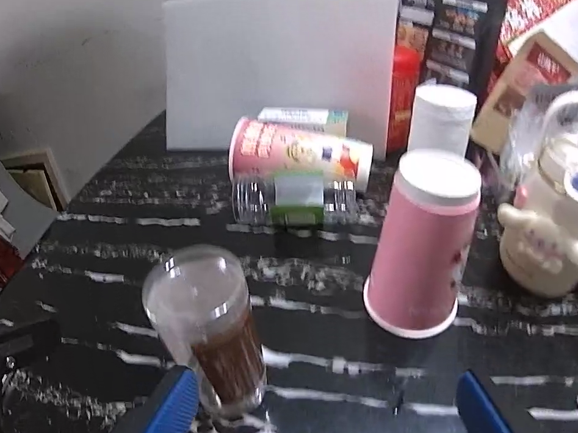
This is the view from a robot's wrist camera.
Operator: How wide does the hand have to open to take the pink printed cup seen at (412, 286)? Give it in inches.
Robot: 2.7 in
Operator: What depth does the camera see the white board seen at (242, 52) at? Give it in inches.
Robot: 18.0 in
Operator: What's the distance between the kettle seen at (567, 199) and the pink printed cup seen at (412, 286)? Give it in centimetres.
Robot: 15.5 cm
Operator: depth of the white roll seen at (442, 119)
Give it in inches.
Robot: 15.1 in
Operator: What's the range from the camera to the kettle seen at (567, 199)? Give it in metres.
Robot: 0.264 m
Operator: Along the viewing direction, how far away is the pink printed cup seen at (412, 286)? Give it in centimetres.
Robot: 28.6 cm
